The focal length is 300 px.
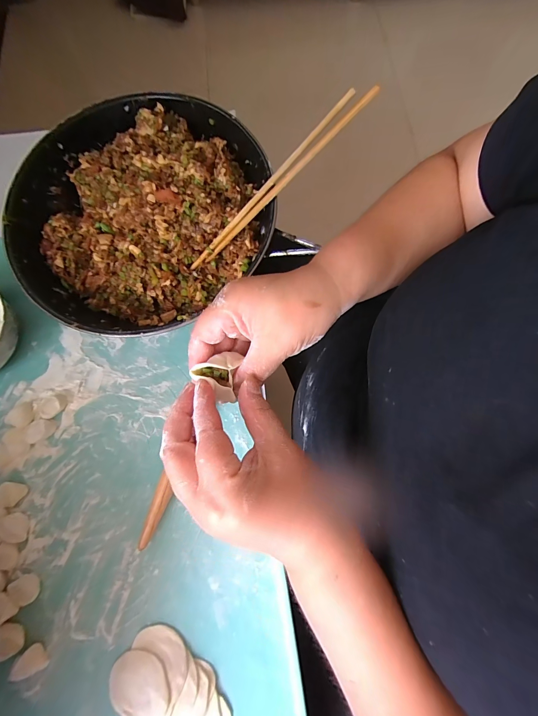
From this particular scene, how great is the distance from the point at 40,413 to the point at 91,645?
0.850 feet

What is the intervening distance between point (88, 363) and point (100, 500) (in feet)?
0.561

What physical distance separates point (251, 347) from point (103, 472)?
0.952ft

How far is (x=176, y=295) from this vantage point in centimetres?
37.1

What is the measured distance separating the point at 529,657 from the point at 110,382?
0.422 metres

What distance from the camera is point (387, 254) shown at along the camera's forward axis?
22.3 centimetres

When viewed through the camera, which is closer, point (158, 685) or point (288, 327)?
point (288, 327)

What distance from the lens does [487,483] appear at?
144mm

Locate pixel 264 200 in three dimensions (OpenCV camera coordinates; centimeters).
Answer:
(-0.5, -18.0, 33.5)

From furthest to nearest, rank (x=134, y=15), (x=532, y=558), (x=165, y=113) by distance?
(x=134, y=15)
(x=165, y=113)
(x=532, y=558)

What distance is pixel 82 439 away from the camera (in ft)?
1.250

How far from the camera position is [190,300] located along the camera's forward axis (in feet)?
1.209

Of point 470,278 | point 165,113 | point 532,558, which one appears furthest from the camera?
point 165,113

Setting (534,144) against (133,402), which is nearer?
(534,144)

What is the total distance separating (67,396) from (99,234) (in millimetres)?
206

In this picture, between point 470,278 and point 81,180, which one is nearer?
point 470,278

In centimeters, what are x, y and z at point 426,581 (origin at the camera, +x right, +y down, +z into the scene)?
(8.1, 11.4, 15.8)

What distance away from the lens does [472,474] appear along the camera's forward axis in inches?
5.87

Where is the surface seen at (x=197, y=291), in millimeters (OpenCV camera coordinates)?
(-86, -82, 363)

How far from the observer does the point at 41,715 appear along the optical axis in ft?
1.057

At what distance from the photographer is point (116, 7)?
1433 mm

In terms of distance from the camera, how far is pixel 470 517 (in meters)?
0.143

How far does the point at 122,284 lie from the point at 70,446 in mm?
211
